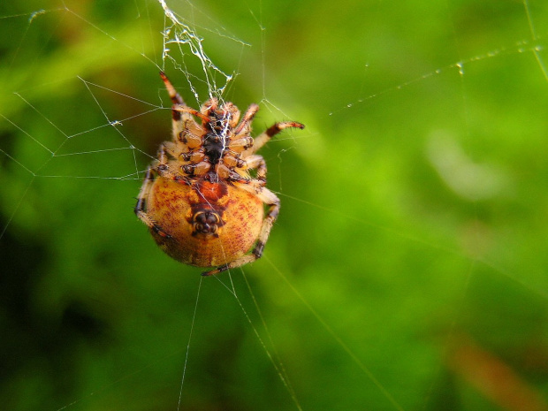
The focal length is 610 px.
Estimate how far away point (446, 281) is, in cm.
6.6
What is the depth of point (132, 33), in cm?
6.5
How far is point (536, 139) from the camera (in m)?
0.071
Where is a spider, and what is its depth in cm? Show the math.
Pixel: (210, 186)
Opposite edges: (207, 275), (212, 98)
Span in the image = sqrt((212 - 207)^2 + (275 - 98)^2) = 177 px
Physical span: about 1.6 cm
Distance from the camera = focal length * physical span / span in the image = 610 * 1.6 / 177 = 5.5 cm
